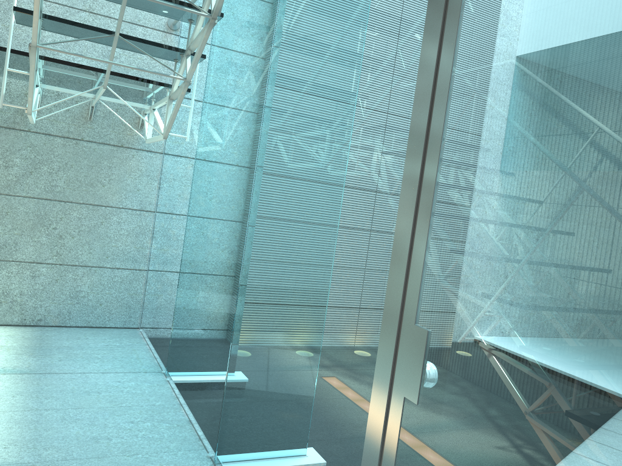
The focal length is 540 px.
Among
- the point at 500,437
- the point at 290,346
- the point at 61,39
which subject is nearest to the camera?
the point at 500,437

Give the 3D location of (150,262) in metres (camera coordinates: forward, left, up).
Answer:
(3.59, 1.07, -0.32)

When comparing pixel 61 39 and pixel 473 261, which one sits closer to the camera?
pixel 473 261

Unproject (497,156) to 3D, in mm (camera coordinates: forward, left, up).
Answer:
(909, -314, 98)

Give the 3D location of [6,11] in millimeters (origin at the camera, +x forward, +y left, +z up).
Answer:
(3209, 1812, 1209)

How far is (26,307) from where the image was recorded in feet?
11.1

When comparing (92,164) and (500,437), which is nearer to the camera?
(500,437)

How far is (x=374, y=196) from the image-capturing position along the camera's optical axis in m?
1.24

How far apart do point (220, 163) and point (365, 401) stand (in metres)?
1.48

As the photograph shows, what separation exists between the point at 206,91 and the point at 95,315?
177cm

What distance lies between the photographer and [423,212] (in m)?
1.07

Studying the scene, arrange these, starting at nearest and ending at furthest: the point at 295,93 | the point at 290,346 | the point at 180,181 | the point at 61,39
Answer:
the point at 290,346
the point at 295,93
the point at 180,181
the point at 61,39

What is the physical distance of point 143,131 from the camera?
3.60 metres

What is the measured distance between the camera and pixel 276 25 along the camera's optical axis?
1.96m

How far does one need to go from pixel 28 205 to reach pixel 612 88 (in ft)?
11.1

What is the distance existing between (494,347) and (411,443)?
0.94ft

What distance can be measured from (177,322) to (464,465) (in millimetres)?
2095

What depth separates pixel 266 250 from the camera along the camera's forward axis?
179 centimetres

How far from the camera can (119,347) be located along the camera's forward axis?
3219 mm

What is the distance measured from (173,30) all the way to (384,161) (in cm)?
288

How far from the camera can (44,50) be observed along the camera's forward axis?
3311 millimetres

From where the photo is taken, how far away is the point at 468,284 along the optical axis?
0.93 metres

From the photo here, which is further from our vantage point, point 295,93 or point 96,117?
point 96,117
